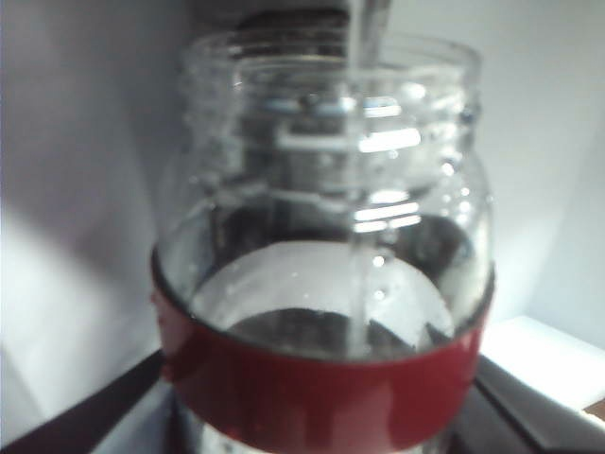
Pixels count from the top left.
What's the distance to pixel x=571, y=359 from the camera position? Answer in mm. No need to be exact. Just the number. 236
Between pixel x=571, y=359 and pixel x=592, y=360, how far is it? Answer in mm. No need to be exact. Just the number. 10
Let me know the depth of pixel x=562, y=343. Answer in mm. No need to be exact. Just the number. 240
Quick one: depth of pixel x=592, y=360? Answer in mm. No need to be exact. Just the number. 232
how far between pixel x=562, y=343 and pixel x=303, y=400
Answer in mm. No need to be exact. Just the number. 243
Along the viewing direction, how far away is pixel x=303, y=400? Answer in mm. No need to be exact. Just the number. 47
